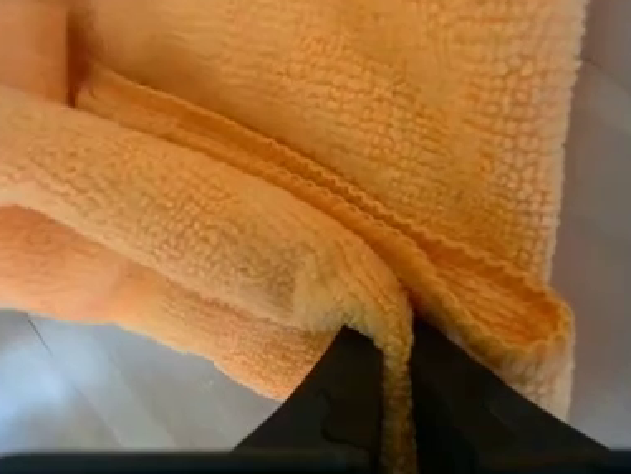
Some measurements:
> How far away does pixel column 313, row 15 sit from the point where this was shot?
about 10.3 centimeters
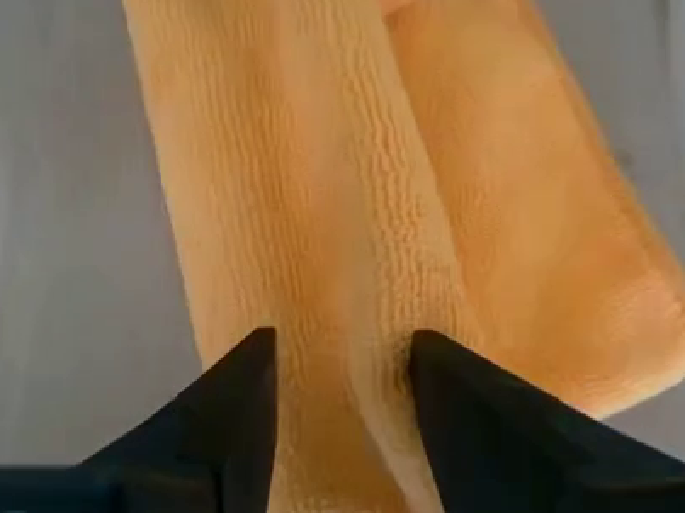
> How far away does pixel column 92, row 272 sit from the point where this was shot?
about 12.8 centimeters
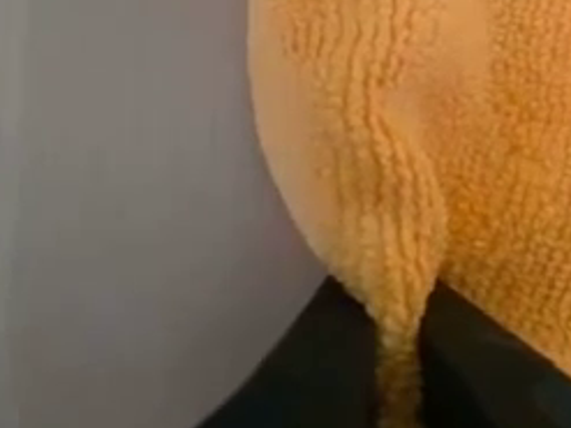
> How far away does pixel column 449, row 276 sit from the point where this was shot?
about 10.5 centimeters
